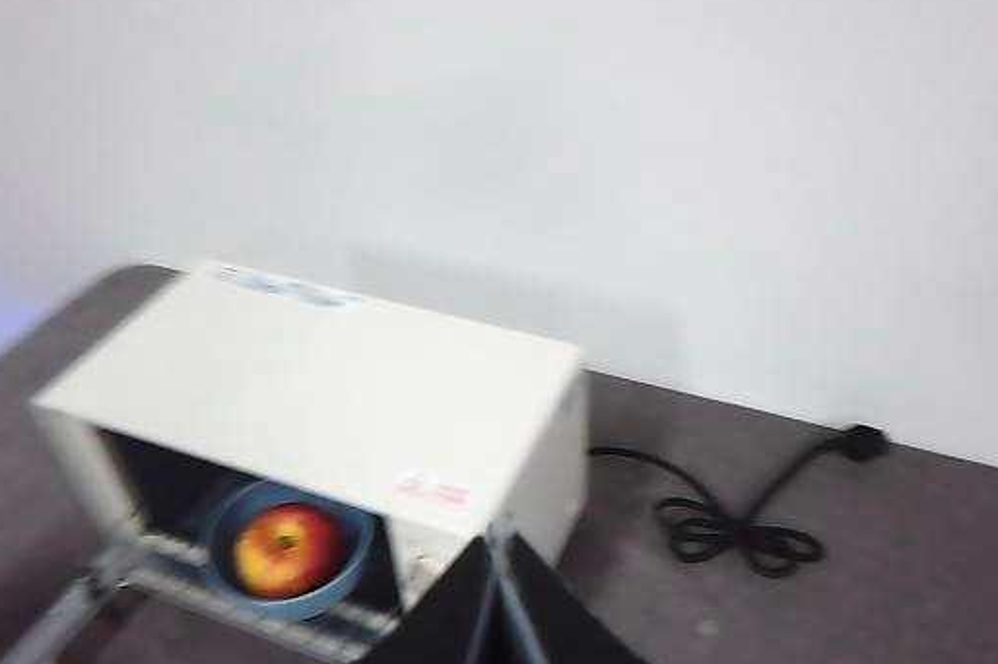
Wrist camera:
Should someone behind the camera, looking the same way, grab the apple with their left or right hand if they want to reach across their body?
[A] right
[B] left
A
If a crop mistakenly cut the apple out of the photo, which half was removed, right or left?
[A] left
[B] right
A
